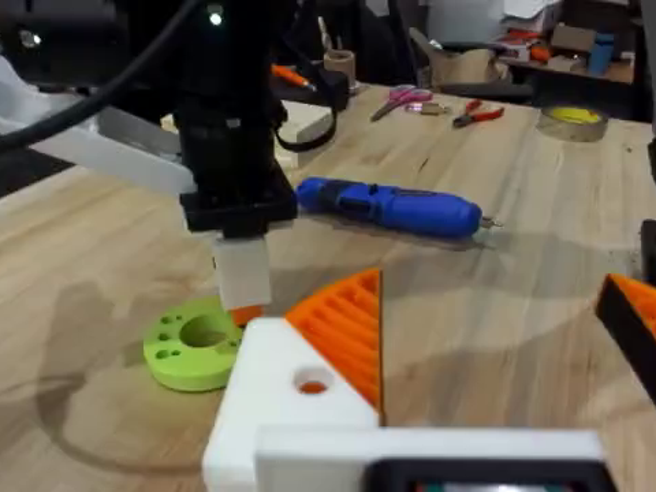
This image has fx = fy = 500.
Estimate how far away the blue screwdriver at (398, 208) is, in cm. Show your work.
Physical size: about 4.2 cm
Opposite edges: (396, 228), (401, 189)
Size in the image = sqrt((401 - 396)^2 + (228 - 189)^2) = 39 px
Depth = focal length * physical size / size in the image = 500 * 4.2 / 39 = 53.8 cm
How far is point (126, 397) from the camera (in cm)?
34.8
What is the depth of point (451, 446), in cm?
10.2
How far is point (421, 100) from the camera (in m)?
0.92
